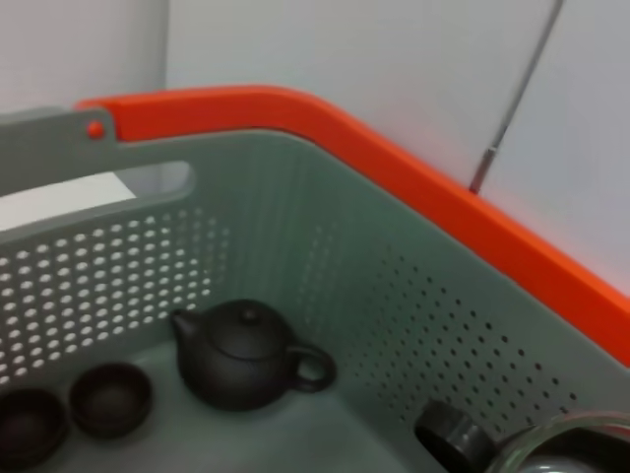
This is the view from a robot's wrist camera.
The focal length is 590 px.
(1) How far is the point at (538, 116) from me, looking through this camera, in cm?
Solution: 27.7 centimeters
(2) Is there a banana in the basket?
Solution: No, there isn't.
(3) What's the distance between the point at (580, 398) and the black teapot at (247, 356), in cm?
Solution: 19.1 centimeters
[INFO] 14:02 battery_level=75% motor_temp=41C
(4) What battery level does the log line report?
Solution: The log line reports a battery level of 75%.
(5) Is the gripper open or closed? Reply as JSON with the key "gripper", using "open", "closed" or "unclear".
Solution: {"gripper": "unclear"}
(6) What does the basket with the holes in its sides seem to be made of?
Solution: Plastic
(7) Determine whether the point at (580, 398) is positioned at a distance of less than 63 centimeters from the camera.
Solution: Yes
(8) Compute the depth of the black teapot at (247, 356) in camera coordinates. Give it in cm.
Solution: 37.4 centimeters
